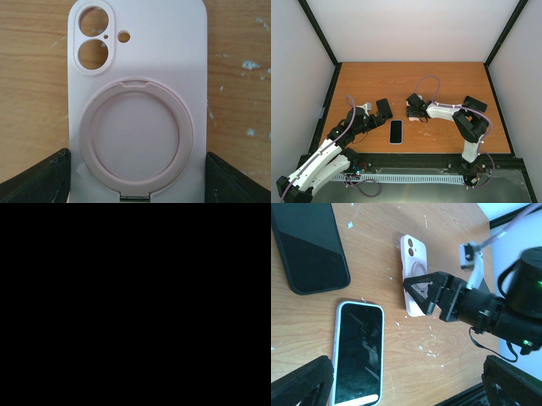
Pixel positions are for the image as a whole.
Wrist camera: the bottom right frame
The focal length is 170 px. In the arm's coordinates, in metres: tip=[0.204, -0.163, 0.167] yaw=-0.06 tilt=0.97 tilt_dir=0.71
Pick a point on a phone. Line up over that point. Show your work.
Phone: at (358, 351)
Spot straight below the gripper: (315, 349)
Error right in the picture ≈ 0.053 m
Error up in the picture ≈ -0.005 m
Picture right, in the arm's axes = (cos(yaw), sin(yaw)) = (cos(-0.06), sin(-0.06)) = (0.998, -0.060)
Picture up, in the arm's axes = (-sin(yaw), cos(yaw)) = (0.060, 0.998)
Move = error right × picture right + error up × picture up = 0.053 × (0.998, -0.060) + (-0.005) × (0.060, 0.998) = (0.053, -0.008) m
New position = tip + move = (0.204, -0.163) + (0.053, -0.008) = (0.257, -0.171) m
Distance to move = √(0.053² + (-0.008)²) = 0.054 m
Lined up already (within 0.02 m)? 0.054 ≥ 0.02, so no
